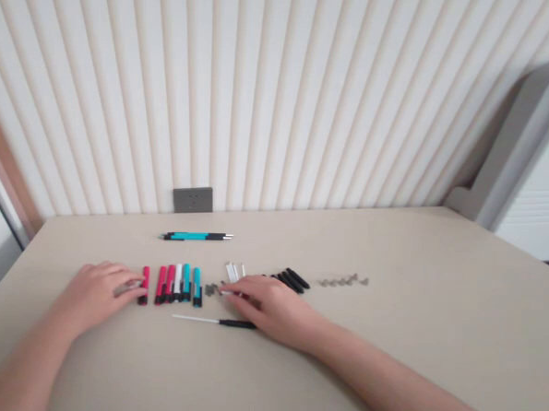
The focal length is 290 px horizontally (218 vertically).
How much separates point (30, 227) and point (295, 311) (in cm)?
60.6

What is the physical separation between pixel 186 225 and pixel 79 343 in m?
0.321

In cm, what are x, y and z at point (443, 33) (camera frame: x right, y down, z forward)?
(27.2, -37.5, 52.3)

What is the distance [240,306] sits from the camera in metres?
0.436

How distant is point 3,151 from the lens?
0.430 m

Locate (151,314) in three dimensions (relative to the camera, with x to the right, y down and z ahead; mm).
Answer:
(-174, 206, 425)

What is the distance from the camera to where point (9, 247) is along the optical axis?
1.780ft

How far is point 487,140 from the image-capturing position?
0.758 m

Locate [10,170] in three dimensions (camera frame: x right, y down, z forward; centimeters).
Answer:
(-52.3, -8.1, 46.5)

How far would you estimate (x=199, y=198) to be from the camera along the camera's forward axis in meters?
0.653

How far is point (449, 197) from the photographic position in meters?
0.863

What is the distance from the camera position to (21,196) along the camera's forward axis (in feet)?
1.687

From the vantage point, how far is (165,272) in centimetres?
49.6

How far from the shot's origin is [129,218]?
24.98 inches
